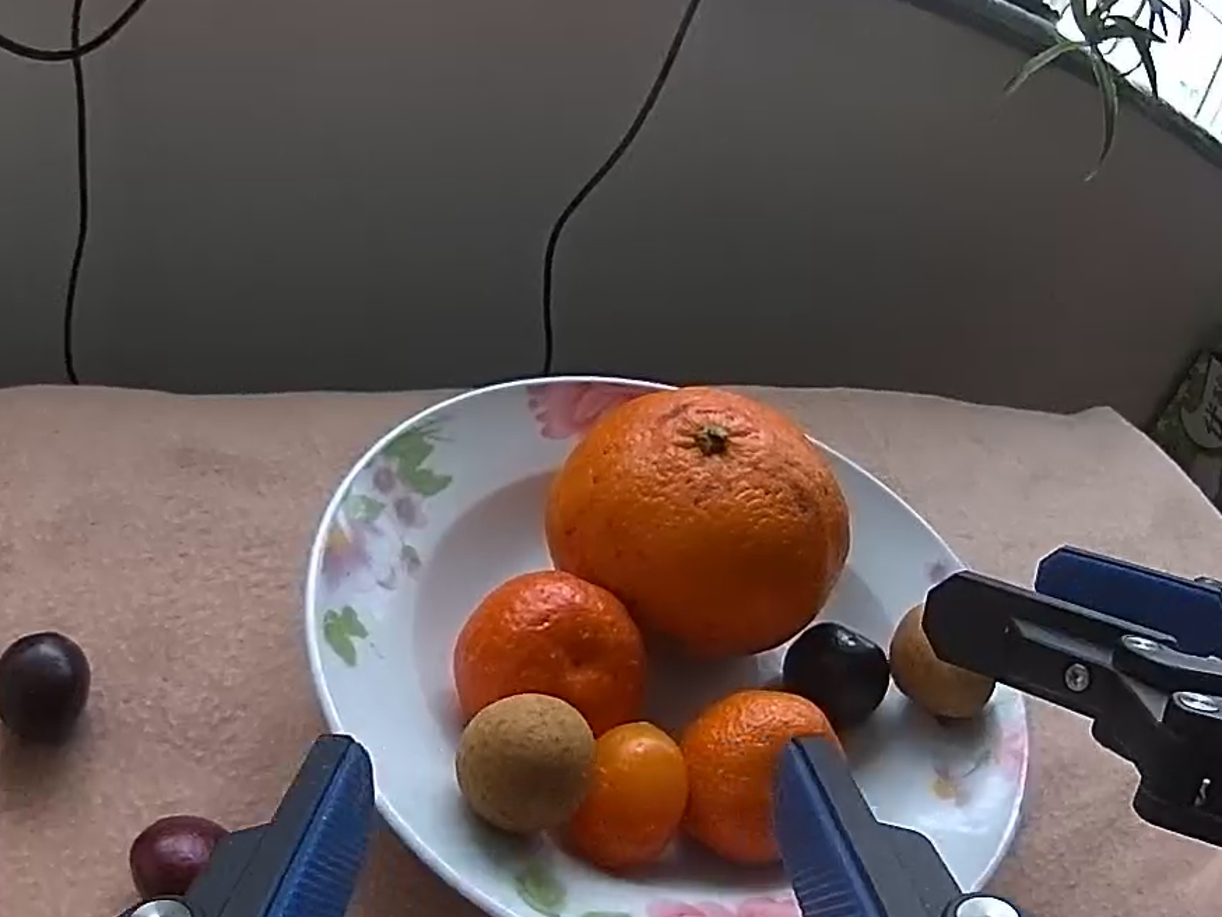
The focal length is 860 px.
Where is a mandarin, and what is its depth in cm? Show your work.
Location: (550, 650)
Opposite edges: (453, 650), (646, 654)
Apparent size = sqrt((646 - 453)^2 + (654 - 650)^2) = 193 px
Physical size: about 4.0 cm
Depth = focal length * physical size / apparent size = 860 * 4.0 / 193 = 17.8 cm
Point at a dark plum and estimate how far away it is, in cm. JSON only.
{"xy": [39, 685], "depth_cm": 15.2}
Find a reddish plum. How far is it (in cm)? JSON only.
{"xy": [175, 853], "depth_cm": 13.6}
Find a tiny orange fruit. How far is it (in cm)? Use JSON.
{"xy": [627, 793], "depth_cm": 15.8}
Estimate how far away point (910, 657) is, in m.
0.196
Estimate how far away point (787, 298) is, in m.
0.483
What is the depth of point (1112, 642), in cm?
13.4
